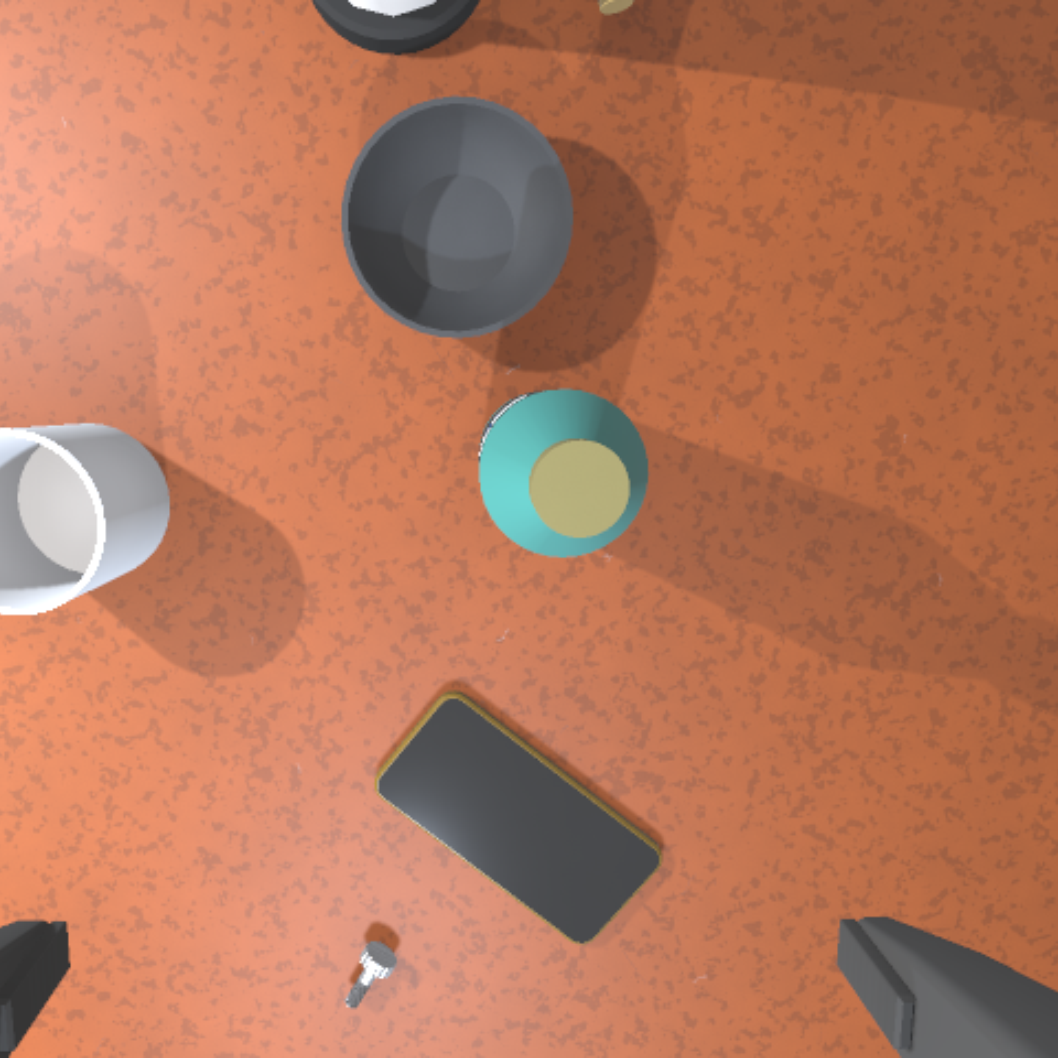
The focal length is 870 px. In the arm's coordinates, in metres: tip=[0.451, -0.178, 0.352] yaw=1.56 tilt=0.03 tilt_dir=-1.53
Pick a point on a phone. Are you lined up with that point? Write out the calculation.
Phone: pixel (516, 818)
Where the gripper would land: (471, 539)
Gap right in the image ≈ 0.025 m
Gap up in the image ≈ -0.147 m
Image right, in the arm's axes = (cos(yaw), sin(yaw)) = (cos(1.56), sin(1.56)) = (0.011, 1.000)
Image up, in the arm's axes = (-sin(yaw), cos(yaw)) = (-1.000, 0.011)
Move = gap right * image right + gap up * image up = 0.025 * (0.011, 1.000) + (-0.147) * (-1.000, 0.011) = (0.147, 0.023) m
Goal = tip + move = (0.451, -0.178) + (0.147, 0.023) = (0.598, -0.155) m
Distance to move = sqrt(0.147^2 + 0.023^2) = 0.149 m
Lined up (within 0.02 m)? 0.149 >= 0.02, so no
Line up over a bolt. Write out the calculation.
Bolt: pixel (373, 968)
Where the gripper would land: (471, 539)
Gap right in the image ≈ -0.051 m
Gap up in the image ≈ -0.228 m
Image right, in the arm's axes = (cos(yaw), sin(yaw)) = (cos(1.56), sin(1.56)) = (0.011, 1.000)
Image up, in the arm's axes = (-sin(yaw), cos(yaw)) = (-1.000, 0.011)
Move = gap right * image right + gap up * image up = -0.051 * (0.011, 1.000) + (-0.228) * (-1.000, 0.011) = (0.227, -0.054) m
Goal = tip + move = (0.451, -0.178) + (0.227, -0.054) = (0.678, -0.232) m
Distance to move = sqrt(0.227^2 + (-0.054)^2) = 0.233 m
Lined up to begin with (within 0.02 m)? 0.233 >= 0.02, so no
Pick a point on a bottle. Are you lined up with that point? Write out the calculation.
Bottle: pixel (565, 474)
Where the gripper would land: (471, 539)
Gap right in the image ≈ 0.029 m
Gap up in the image ≈ 0.048 m
Image right, in the arm's axes = (cos(yaw), sin(yaw)) = (cos(1.56), sin(1.56)) = (0.011, 1.000)
Image up, in the arm's axes = (-sin(yaw), cos(yaw)) = (-1.000, 0.011)
Move = gap right * image right + gap up * image up = 0.029 * (0.011, 1.000) + 0.048 * (-1.000, 0.011) = (-0.048, 0.030) m
Goal = tip + move = (0.451, -0.178) + (-0.048, 0.030) = (0.403, -0.148) m
Distance to move = sqrt((-0.048)^2 + 0.030^2) = 0.057 m
Lined up (within 0.02 m)? 0.057 >= 0.02, so no
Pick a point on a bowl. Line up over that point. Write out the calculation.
Bowl: pixel (457, 217)
Where the gripper would land: (471, 539)
Gap right in the image ≈ -0.007 m
Gap up in the image ≈ 0.157 m
Image right, in the arm's axes = (cos(yaw), sin(yaw)) = (cos(1.56), sin(1.56)) = (0.011, 1.000)
Image up, in the arm's axes = (-sin(yaw), cos(yaw)) = (-1.000, 0.011)
Move = gap right * image right + gap up * image up = -0.007 * (0.011, 1.000) + 0.157 * (-1.000, 0.011) = (-0.157, -0.005) m
Goal = tip + move = (0.451, -0.178) + (-0.157, -0.005) = (0.294, -0.183) m
Distance to move = sqrt((-0.157)^2 + (-0.005)^2) = 0.157 m
Lined up to begin with (within 0.02 m)? 0.157 >= 0.02, so no
